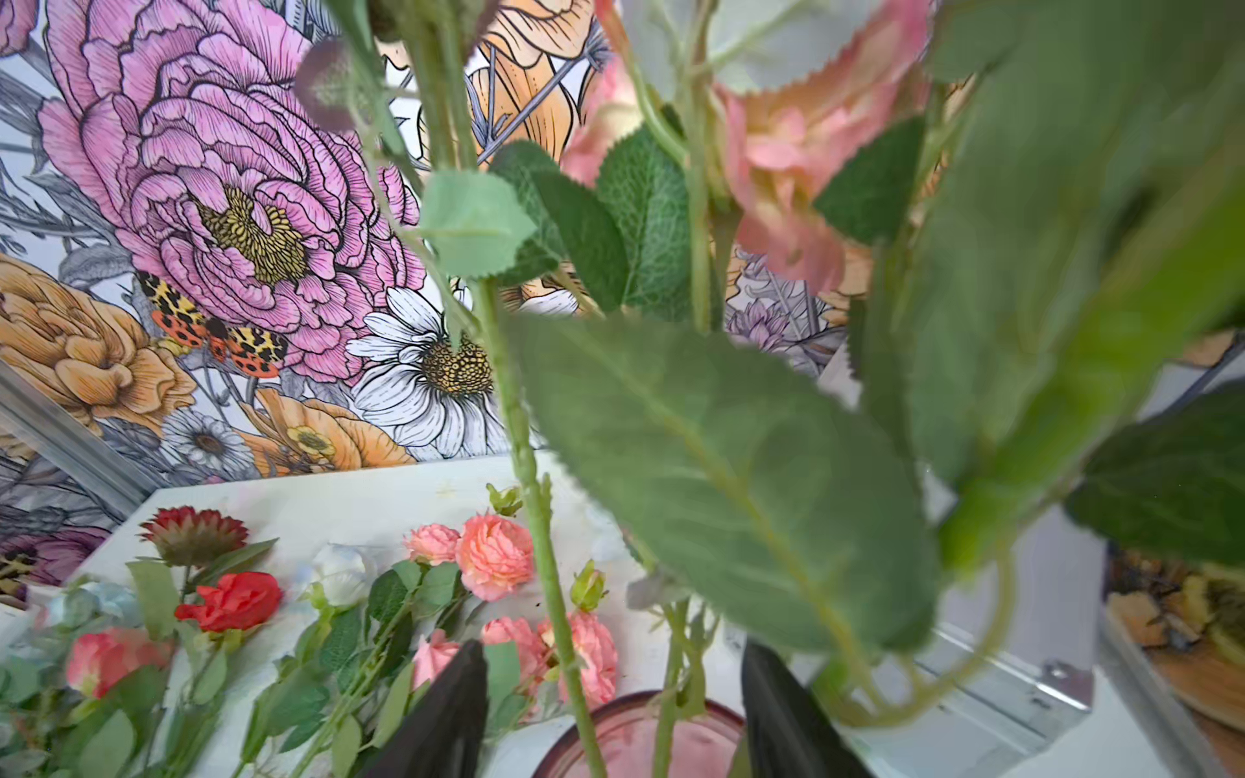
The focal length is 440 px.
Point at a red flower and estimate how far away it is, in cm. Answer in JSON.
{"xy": [244, 601], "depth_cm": 43.5}
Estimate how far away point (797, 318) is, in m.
0.458
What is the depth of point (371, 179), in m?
0.398
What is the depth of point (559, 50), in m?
0.340
